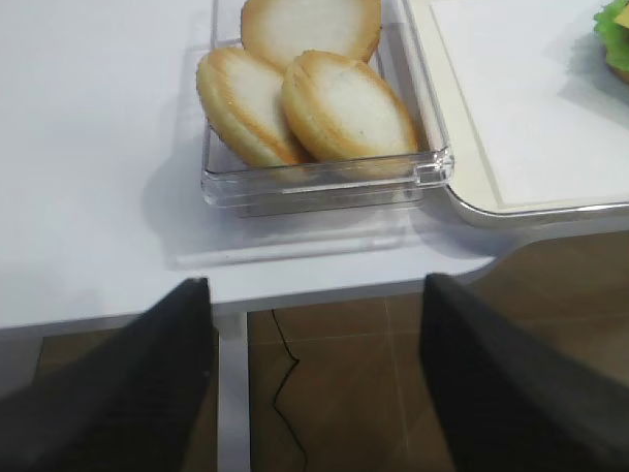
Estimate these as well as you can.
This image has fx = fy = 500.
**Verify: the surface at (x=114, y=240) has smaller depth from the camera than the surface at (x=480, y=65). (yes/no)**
Yes

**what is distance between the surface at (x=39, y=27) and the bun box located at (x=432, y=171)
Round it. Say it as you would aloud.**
Thirty-seven centimetres

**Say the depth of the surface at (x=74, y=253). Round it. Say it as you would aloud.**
Thirty centimetres

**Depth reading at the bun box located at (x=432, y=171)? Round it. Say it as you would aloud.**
Twenty-six centimetres

